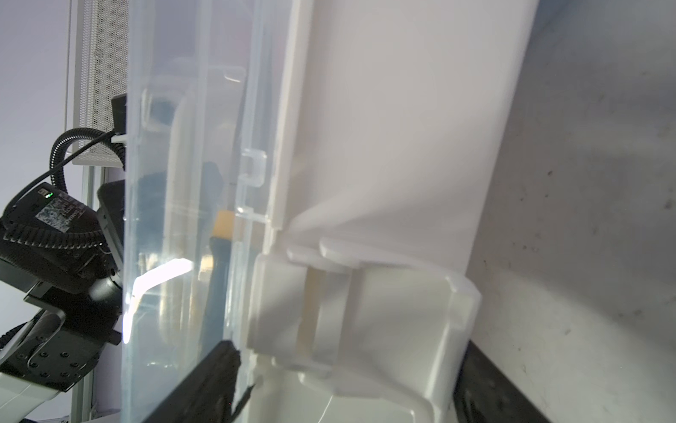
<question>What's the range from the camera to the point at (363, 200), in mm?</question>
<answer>78 millimetres.</answer>
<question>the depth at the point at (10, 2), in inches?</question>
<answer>19 inches.</answer>
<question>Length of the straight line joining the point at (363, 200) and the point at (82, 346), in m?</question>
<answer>0.31 metres.</answer>
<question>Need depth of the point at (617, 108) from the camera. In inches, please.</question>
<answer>4 inches.</answer>
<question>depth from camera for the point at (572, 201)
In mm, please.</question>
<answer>113 millimetres.</answer>
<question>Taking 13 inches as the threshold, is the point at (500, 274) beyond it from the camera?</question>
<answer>No.</answer>
